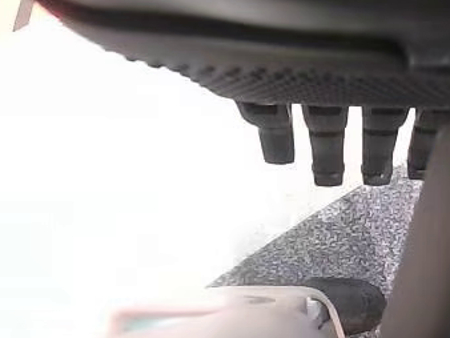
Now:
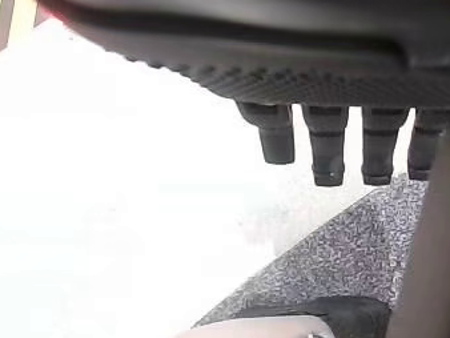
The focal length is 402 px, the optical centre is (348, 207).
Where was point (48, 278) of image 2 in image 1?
[52, 244]
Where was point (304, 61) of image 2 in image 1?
on the gripper
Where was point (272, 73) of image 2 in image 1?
on the gripper
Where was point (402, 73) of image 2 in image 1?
on the gripper
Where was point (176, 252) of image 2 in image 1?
[178, 226]
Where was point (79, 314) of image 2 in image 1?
[79, 280]
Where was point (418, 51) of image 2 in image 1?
on the gripper
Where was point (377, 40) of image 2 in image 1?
on the gripper
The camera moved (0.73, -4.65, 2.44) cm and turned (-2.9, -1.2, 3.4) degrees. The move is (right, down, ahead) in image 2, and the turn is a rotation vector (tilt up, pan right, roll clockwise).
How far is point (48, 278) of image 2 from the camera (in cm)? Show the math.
Match in image 1: (52, 244)
Lens distortion: small
With the camera's turn undone = (52, 244) rotated by (2.9, 1.2, -3.4) degrees = (68, 240)
Parallax in y = 240 - 278 = -38 px
Pixels from centre = 240 - 207 = 33 px
Depth = (focal length * move down - pixels from centre * move ahead) / parallax = (402 * (-4.65) - 33 * 2.44) / (-38) = (-1869.3 - 80.52) / (-38) = -1949.82 / (-38) = 51.3 cm
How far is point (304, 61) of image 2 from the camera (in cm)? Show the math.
Match in image 1: it moves with the camera, so can't triangulate
Depth ~ 6.7 cm
